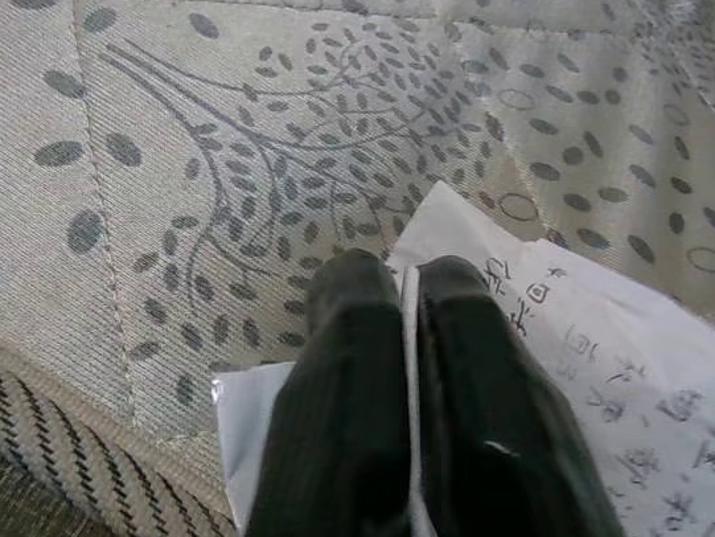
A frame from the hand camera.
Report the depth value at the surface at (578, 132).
15.2 centimeters
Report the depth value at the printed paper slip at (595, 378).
9.6 centimeters
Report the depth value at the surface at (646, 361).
9.5 centimeters
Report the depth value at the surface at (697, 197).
15.7 centimeters
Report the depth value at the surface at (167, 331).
9.0 centimeters
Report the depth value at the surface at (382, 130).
12.7 centimeters
